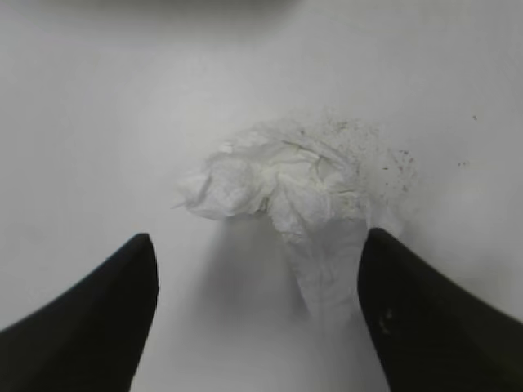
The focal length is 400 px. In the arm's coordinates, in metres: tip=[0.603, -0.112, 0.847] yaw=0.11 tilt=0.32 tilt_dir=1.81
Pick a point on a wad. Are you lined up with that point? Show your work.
Wad: pixel (286, 180)
Where the gripper would land: (262, 218)
Offset right in the picture ≈ 0.010 m
Offset up in the picture ≈ 0.020 m
Picture right, in the arm's axes = (cos(yaw), sin(yaw)) = (cos(0.11), sin(0.11)) = (0.994, 0.110)
Picture up, in the arm's axes = (-sin(yaw), cos(yaw)) = (-0.110, 0.994)
Move = offset right * picture right + offset up * picture up = 0.010 * (0.994, 0.110) + 0.020 * (-0.110, 0.994) = (0.008, 0.021) m
Goal = tip + move = (0.603, -0.112) + (0.008, 0.021) = (0.611, -0.091) m
Length of the move = sqrt(0.008^2 + 0.021^2) = 0.022 m
Lined up (within 0.02 m)? 0.022 >= 0.02, so no
